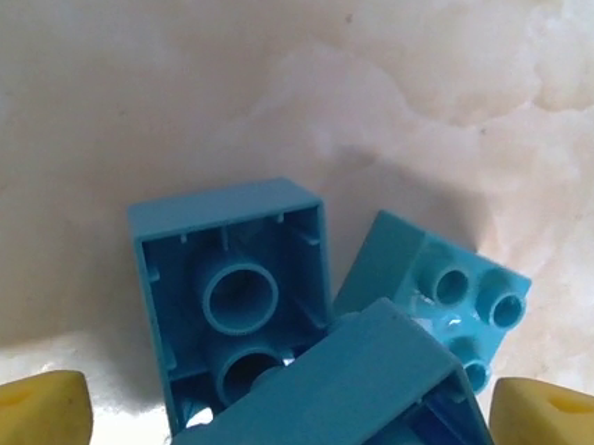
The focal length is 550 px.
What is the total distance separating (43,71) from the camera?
0.305ft

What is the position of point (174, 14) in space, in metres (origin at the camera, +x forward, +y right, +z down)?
(0.098, -0.022, -0.038)

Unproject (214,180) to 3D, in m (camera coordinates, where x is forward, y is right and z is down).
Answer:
(0.109, -0.016, -0.009)

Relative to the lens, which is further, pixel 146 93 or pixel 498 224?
pixel 498 224

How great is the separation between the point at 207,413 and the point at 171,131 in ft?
0.18

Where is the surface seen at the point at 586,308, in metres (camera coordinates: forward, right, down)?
(0.156, 0.082, 0.024)

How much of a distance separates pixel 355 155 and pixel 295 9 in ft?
0.11

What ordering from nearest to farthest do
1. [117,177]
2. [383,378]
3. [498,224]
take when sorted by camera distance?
[383,378]
[117,177]
[498,224]

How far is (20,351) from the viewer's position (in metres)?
0.10

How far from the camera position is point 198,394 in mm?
97

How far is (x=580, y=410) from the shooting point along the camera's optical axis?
0.08 metres

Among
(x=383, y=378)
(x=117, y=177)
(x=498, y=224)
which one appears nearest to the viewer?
(x=383, y=378)

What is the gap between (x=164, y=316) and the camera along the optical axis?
95mm

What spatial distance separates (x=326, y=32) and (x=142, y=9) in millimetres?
36

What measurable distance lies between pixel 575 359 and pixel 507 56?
0.09 metres

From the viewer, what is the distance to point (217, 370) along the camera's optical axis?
0.10m

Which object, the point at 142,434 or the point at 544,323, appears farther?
the point at 544,323

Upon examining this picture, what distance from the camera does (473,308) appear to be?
0.378 feet

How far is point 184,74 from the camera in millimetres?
101

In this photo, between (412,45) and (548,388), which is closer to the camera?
(548,388)

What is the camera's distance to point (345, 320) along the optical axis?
0.10m

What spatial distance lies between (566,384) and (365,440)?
0.370ft

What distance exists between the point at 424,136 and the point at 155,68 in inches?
2.38
